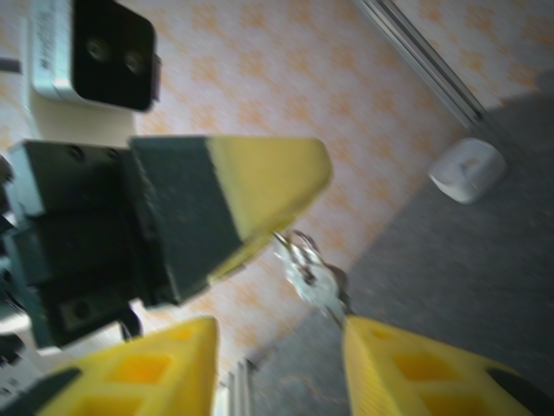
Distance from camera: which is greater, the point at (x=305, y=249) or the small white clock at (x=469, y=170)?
small white clock at (x=469, y=170)

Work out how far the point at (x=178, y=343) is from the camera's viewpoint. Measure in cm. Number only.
7.4

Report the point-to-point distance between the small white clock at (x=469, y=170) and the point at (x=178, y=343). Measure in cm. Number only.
53.3

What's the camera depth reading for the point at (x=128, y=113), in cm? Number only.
16.7

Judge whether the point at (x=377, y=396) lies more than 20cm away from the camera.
no

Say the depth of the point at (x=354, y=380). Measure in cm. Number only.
8.4

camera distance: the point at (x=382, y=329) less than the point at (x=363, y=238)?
yes

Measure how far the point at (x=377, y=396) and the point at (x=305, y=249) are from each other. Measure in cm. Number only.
6.7

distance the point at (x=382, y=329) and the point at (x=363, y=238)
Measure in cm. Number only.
67.9

